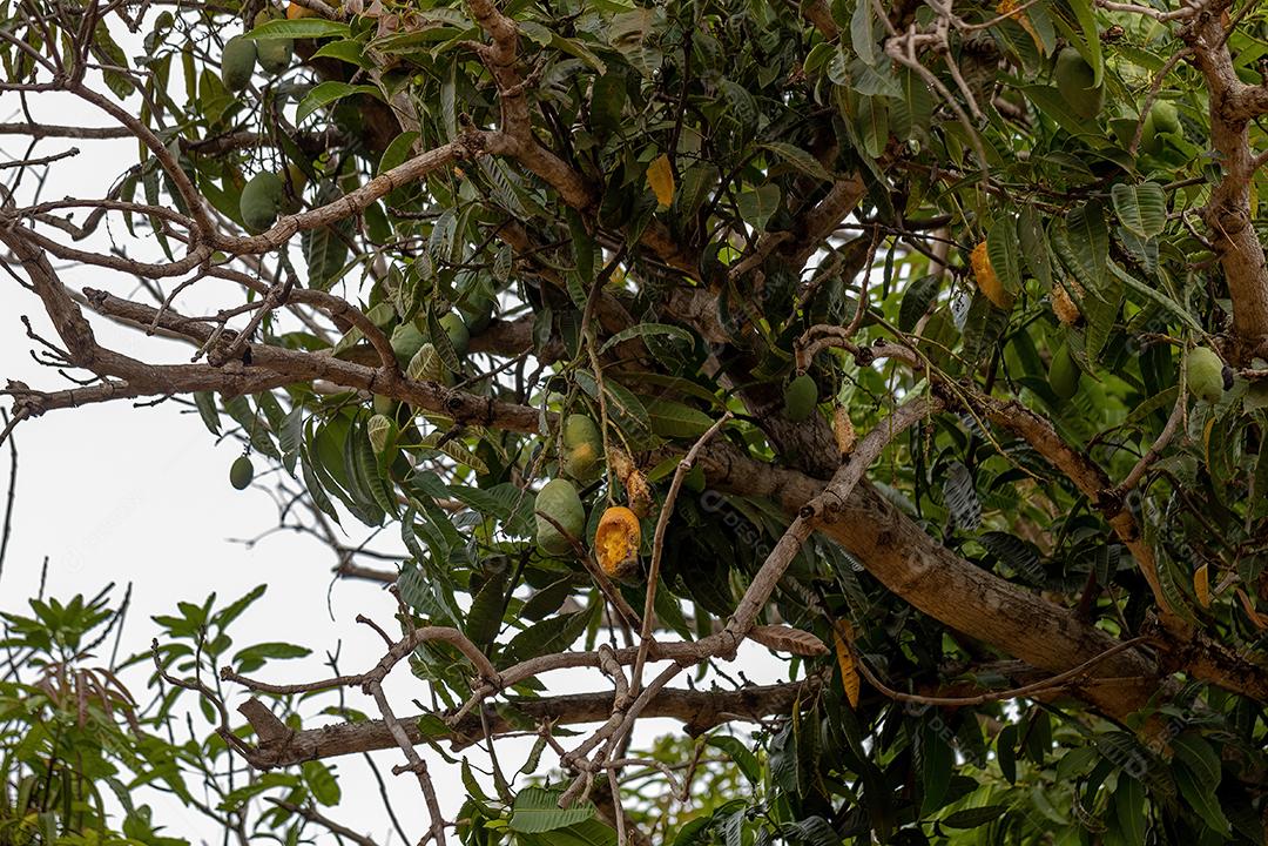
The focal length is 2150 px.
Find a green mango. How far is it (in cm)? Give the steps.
Position in the image: (560, 514)
Edge pixels: (557, 555), (560, 479)
Apparent span = √((560 − 557)² + (555 − 479)²) = 76 px
Real span ≈ 9.0 cm
Depth = focal length × real span ÷ apparent span = 2150 × 9.0 ÷ 76 = 254.6 cm
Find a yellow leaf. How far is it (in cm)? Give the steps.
Position in the image: (845, 663)
Edge pixels: (838, 620), (855, 706)
Apparent span = √((855 − 838)² + (706 − 620)²) = 88 px
Real span ≈ 12.4 cm
Depth = focal length × real span ÷ apparent span = 2150 × 12.4 ÷ 88 = 303.0 cm
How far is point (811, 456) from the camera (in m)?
3.04
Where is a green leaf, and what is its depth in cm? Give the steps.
Position in the image: (301, 29)
Edge pixels: (247, 33), (350, 28)
Apparent span = √((350 − 247)² + (33 − 28)²) = 103 px
Real span ≈ 13.1 cm
Depth = focal length × real span ÷ apparent span = 2150 × 13.1 ÷ 103 = 273.4 cm
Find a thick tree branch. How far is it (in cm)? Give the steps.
Position in the image: (540, 707)
Edge pixels: (255, 753), (814, 689)
Apparent span = √((814 − 255)² + (753 − 689)²) = 563 px
Real span ≈ 79.2 cm
Depth = focal length × real span ÷ apparent span = 2150 × 79.2 ÷ 563 = 302.5 cm
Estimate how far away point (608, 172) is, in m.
2.82
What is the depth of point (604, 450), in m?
2.65
